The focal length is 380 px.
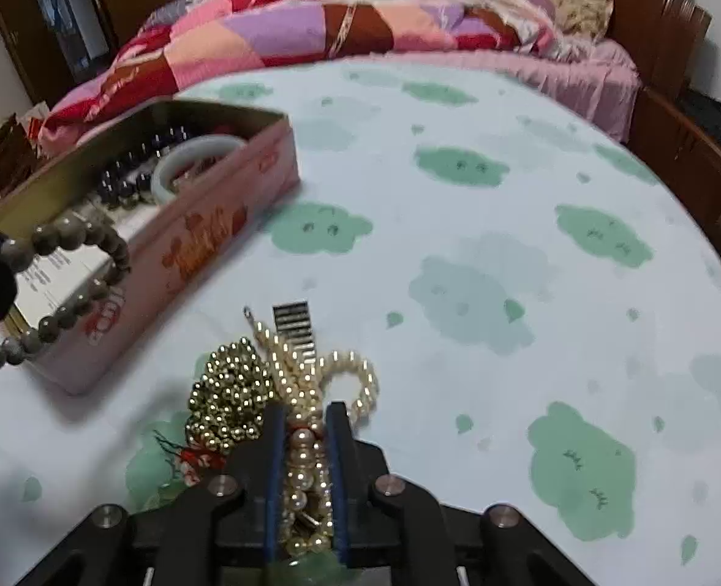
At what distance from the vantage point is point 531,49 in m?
0.93

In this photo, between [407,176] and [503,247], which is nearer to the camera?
[503,247]

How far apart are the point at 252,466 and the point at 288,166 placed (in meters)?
0.19

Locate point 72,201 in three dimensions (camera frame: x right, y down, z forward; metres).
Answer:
(-0.218, -0.077, 0.222)

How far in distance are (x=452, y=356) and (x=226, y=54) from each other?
87.4 cm

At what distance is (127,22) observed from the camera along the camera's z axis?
201.7 cm

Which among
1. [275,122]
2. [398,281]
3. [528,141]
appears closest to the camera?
[398,281]

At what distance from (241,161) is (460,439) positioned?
169 mm

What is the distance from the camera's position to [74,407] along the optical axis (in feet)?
0.44

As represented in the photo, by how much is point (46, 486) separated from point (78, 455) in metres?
0.02

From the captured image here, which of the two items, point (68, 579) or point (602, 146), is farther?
point (602, 146)

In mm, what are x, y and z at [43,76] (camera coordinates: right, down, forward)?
(-2681, -2058, 2021)

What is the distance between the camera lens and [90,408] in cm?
13.5

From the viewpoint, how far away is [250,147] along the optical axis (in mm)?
186

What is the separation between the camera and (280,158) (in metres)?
0.21

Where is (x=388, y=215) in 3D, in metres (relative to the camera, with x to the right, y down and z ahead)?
(0.016, -0.044, 0.213)

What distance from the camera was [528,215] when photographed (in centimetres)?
21.2

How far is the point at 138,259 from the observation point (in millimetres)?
146

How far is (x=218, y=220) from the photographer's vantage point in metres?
0.18

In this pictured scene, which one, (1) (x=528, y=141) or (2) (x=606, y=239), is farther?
(1) (x=528, y=141)

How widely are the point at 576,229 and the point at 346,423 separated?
0.19 meters

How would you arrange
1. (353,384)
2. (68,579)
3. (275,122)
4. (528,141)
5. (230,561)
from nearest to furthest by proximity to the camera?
1. (68,579)
2. (230,561)
3. (353,384)
4. (275,122)
5. (528,141)

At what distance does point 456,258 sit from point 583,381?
0.09 meters
